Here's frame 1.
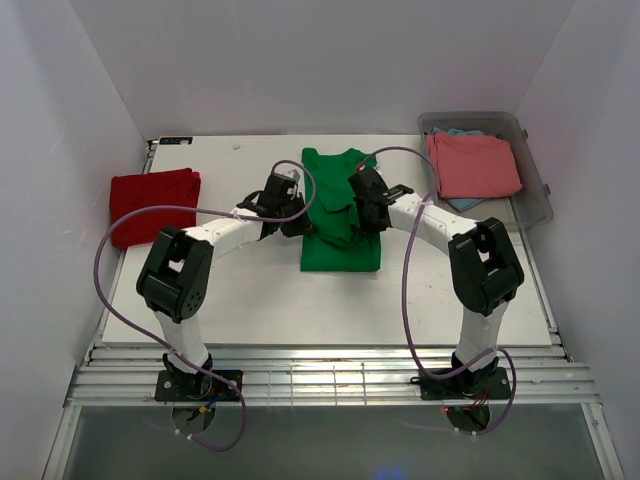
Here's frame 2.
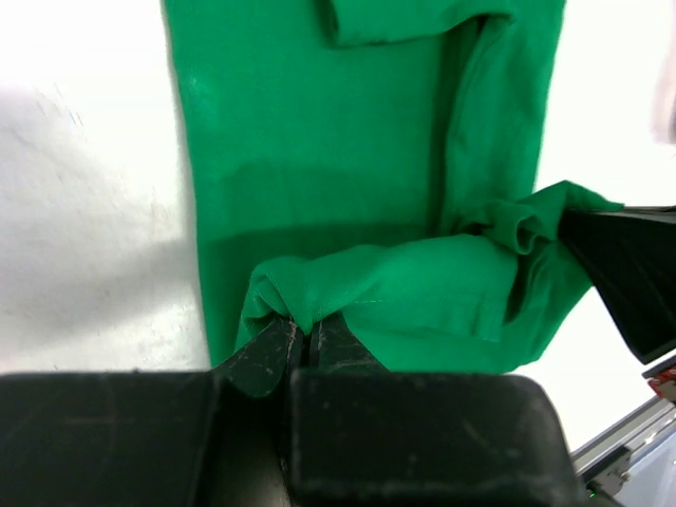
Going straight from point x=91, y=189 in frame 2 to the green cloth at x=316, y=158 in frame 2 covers 92 millimetres.
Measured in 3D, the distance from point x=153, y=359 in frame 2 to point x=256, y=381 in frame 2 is 124 millimetres.
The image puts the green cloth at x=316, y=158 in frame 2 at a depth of 188 millimetres.
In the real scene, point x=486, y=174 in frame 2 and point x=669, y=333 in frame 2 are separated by 114 millimetres, point to point.
